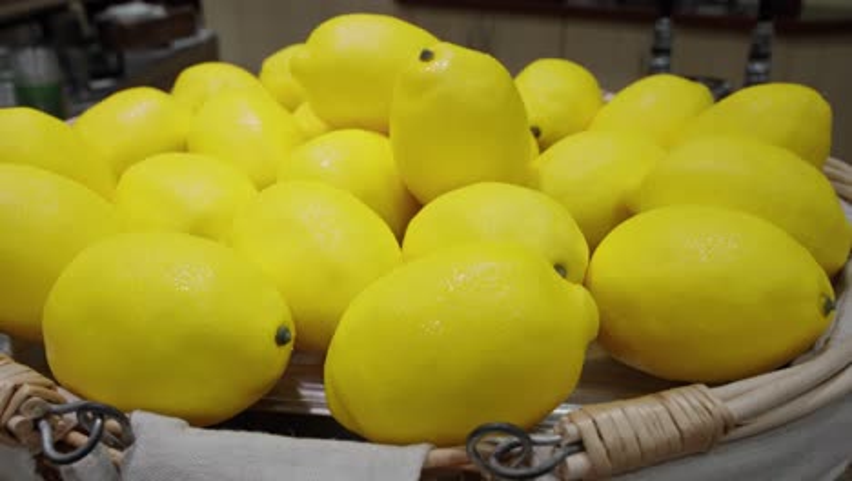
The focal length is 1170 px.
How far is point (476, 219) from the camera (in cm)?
42.3
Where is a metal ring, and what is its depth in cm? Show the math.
Location: (90, 425)
Endpoints: (42, 436), (128, 423)
Apparent span = sqrt((128 - 42)^2 + (436 - 423)^2) = 87 px
Actual span ≈ 2.7 cm
Depth = focal length * actual span / apparent span = 1170 * 2.7 / 87 = 36.3 cm
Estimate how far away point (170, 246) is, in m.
0.40
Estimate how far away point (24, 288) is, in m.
0.43
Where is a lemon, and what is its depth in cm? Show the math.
Location: (457, 347)
Endpoints: (326, 388), (594, 303)
Apparent span = sqrt((594 - 326)^2 + (388 - 303)^2) = 281 px
Actual span ≈ 8.8 cm
Depth = focal length * actual span / apparent span = 1170 * 8.8 / 281 = 36.6 cm
